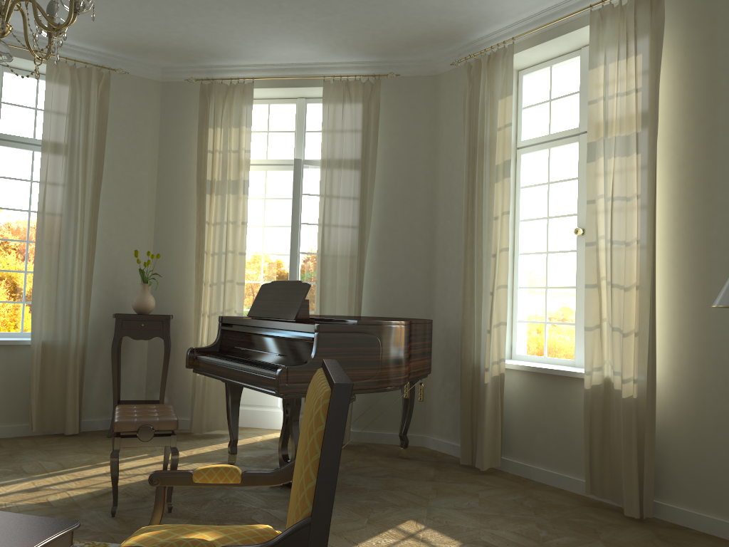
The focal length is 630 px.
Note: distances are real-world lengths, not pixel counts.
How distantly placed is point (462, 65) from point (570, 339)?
2627 millimetres

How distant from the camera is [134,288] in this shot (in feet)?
20.6

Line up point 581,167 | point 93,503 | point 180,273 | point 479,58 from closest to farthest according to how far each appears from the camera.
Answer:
point 93,503, point 581,167, point 479,58, point 180,273

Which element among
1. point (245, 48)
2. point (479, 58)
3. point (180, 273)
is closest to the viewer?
point (479, 58)

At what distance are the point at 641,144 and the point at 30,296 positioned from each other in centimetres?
543

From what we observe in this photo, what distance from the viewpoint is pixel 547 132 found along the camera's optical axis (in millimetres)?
5304

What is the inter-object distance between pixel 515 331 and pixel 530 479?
4.06 feet

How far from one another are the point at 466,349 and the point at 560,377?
0.81 metres

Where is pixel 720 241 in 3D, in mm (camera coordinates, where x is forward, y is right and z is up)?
(3808, 2145, 191)

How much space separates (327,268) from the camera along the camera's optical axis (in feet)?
19.2

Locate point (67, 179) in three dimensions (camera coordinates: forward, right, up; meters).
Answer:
(5.77, -2.71, 0.86)

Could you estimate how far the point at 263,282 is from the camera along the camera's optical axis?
6.50 metres

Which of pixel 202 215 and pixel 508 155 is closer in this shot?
pixel 508 155

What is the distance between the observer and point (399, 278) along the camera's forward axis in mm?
5960

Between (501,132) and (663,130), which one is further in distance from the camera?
(501,132)

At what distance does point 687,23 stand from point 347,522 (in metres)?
3.77

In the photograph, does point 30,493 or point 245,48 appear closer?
point 30,493

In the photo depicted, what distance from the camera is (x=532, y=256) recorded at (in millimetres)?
5356

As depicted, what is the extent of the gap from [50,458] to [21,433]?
94cm

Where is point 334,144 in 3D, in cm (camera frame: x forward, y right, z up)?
(594, -28, 122)

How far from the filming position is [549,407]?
4.73m

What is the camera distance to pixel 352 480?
15.1 ft

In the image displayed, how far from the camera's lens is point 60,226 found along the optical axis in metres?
5.71
